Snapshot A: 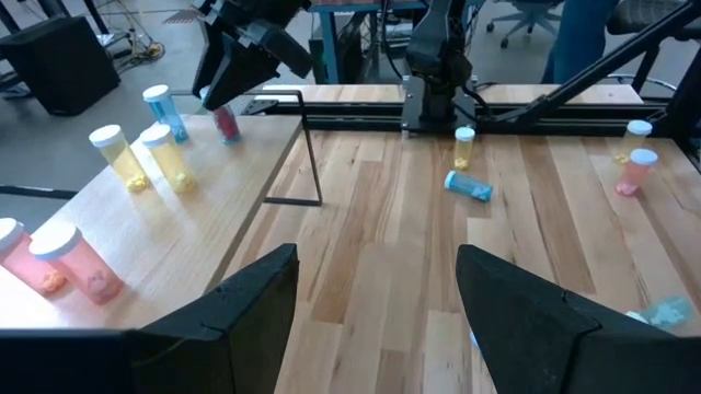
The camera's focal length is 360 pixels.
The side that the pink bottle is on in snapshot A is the left.
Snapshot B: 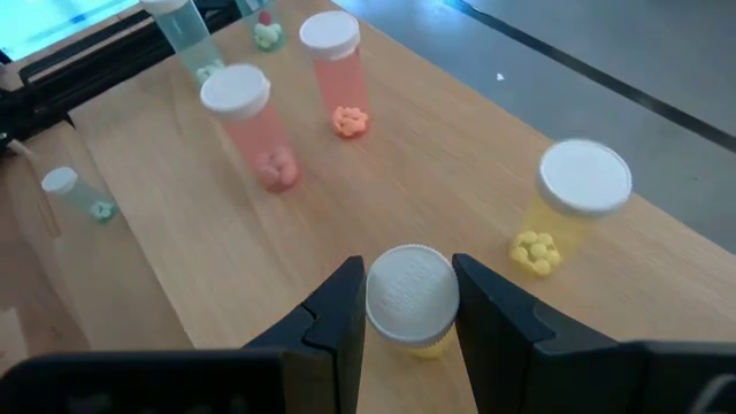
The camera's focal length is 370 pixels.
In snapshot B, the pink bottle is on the left.
